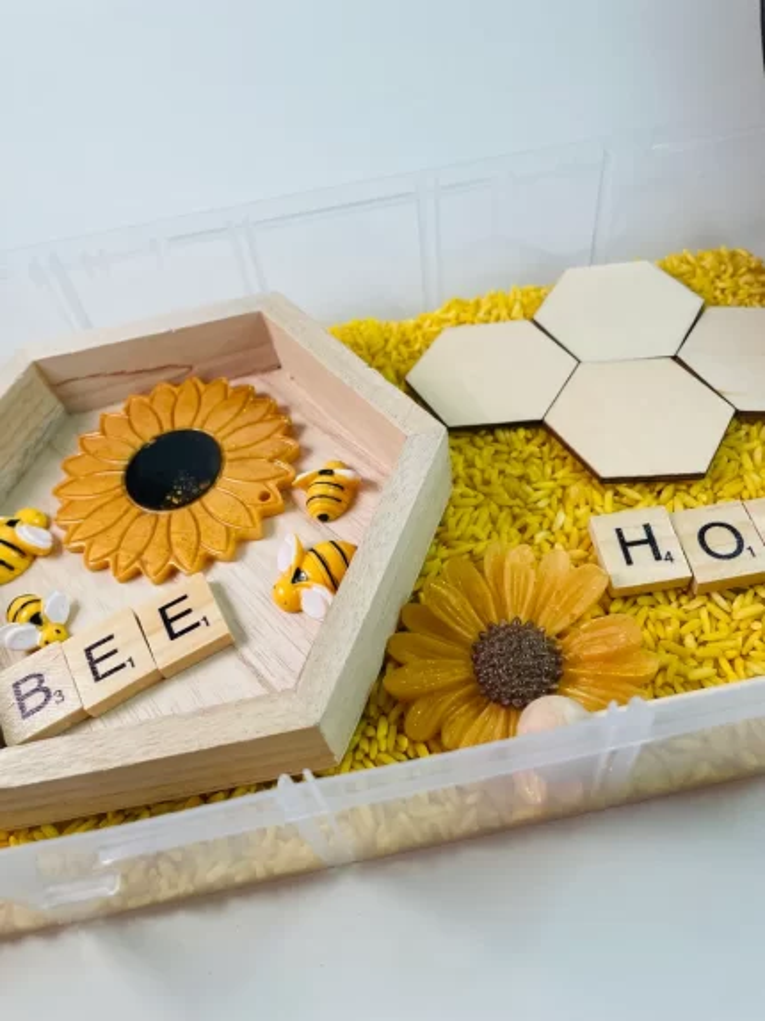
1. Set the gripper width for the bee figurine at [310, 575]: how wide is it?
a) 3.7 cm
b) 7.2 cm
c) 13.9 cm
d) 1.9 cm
d)
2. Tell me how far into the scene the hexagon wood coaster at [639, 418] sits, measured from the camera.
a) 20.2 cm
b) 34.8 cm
b)
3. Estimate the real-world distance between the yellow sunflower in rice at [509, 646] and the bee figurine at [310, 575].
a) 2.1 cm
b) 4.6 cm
b)
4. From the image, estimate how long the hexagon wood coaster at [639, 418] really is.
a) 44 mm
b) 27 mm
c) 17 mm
a)
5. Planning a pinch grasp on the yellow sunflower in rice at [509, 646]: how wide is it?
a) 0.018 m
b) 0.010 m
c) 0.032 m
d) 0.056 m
d)
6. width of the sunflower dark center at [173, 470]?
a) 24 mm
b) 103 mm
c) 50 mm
a)
